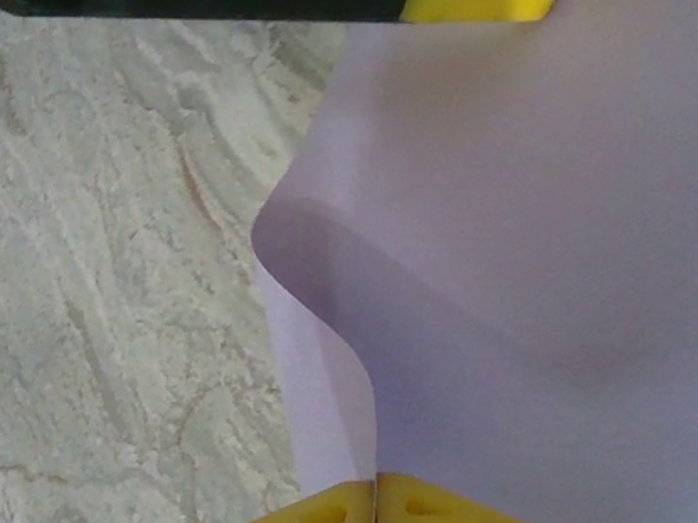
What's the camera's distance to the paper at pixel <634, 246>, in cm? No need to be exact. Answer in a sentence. The paper at pixel <634, 246> appears at a camera distance of 10 centimetres.
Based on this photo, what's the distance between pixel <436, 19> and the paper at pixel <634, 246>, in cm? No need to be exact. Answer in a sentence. The distance from pixel <436, 19> to the paper at pixel <634, 246> is 4 centimetres.
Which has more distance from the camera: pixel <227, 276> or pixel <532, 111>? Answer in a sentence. Checking pixel <532, 111> against pixel <227, 276>, the farther from the camera turns out to be pixel <227, 276>.
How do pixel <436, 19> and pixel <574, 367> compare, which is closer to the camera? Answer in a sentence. Looking at pixel <436, 19> and pixel <574, 367>, the camera sits closer to pixel <436, 19>.
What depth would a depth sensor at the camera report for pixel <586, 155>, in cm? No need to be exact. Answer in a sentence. From where the picture was taken, pixel <586, 155> is about 10 centimetres away.
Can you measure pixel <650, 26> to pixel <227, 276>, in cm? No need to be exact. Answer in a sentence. Pixel <227, 276> lies at a distance from pixel <650, 26> of about 10 centimetres.
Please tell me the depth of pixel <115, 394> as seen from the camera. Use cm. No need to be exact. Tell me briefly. Pixel <115, 394> is at a depth of 17 centimetres.
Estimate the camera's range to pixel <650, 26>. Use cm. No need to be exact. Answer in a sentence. The distance between the camera and pixel <650, 26> comes out to 10 centimetres.
